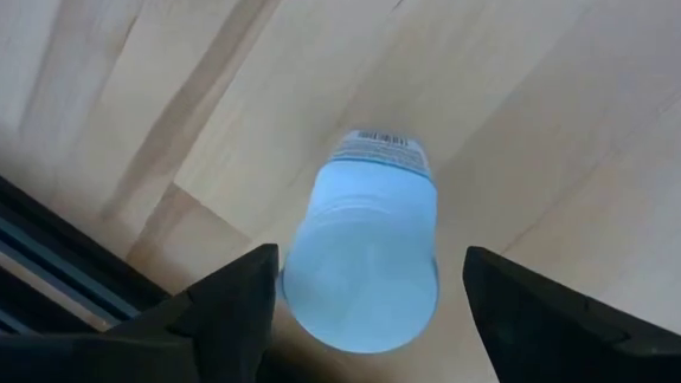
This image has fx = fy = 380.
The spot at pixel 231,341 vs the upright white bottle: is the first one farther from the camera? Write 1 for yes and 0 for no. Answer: 0
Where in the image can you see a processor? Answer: I can't answer that: there isn't a processor in the photo.
